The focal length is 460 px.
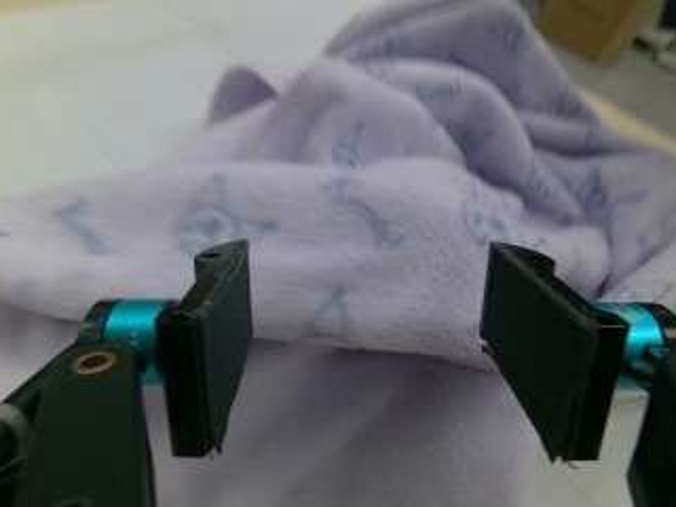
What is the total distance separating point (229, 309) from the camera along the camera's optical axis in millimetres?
84

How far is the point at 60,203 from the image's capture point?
6.57 inches

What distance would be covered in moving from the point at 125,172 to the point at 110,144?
21 millimetres

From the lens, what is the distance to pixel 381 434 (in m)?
0.155

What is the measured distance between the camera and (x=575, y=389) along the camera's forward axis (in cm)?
7.3

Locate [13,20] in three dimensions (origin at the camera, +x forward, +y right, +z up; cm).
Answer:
(26.2, -19.3, 13.9)

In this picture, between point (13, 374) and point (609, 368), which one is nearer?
point (609, 368)

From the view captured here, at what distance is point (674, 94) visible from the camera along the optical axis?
2333mm

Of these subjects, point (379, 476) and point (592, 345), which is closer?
point (592, 345)

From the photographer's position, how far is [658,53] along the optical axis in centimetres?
266.5

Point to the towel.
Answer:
(351, 212)

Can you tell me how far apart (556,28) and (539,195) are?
8.768 feet

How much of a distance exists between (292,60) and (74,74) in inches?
5.46

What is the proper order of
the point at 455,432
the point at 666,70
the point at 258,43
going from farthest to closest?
the point at 666,70 → the point at 258,43 → the point at 455,432

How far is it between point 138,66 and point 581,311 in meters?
0.272

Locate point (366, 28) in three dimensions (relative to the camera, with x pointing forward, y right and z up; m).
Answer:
(0.268, 0.017, 0.132)

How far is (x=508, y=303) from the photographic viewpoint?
96mm

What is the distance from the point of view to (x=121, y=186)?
0.571ft
